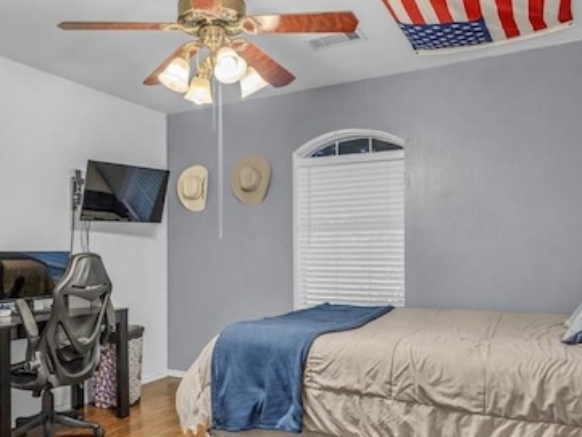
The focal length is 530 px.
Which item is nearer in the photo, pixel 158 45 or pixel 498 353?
pixel 498 353

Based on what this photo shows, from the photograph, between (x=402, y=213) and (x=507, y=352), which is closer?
(x=507, y=352)

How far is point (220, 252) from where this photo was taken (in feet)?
15.9

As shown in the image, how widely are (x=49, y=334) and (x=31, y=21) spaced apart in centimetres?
184

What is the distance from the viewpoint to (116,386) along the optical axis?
12.4ft

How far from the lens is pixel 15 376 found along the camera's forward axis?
316 centimetres

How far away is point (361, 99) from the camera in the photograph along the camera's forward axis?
4.36 m

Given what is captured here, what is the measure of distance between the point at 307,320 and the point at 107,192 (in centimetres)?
207

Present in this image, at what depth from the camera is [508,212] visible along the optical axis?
12.5 ft

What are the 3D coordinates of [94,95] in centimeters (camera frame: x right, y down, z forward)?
(-164, -101, 440)

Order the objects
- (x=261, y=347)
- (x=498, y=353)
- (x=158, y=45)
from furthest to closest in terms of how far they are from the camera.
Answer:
1. (x=158, y=45)
2. (x=261, y=347)
3. (x=498, y=353)

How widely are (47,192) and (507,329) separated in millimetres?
3252

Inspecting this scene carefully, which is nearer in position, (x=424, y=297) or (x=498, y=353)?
(x=498, y=353)

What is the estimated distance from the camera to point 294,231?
4579 mm

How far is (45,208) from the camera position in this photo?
12.8ft

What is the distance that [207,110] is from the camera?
5.00m

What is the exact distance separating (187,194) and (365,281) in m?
1.82

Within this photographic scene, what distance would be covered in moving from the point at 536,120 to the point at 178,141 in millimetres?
3059

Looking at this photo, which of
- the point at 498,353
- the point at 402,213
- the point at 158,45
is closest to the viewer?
the point at 498,353

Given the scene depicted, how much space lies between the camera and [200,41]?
2.63 metres

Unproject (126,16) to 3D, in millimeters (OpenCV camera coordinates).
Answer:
(-949, -1149, 3091)

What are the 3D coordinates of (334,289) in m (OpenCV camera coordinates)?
(0.36, 0.60, 4.47)

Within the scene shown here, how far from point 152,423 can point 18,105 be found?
2453 millimetres
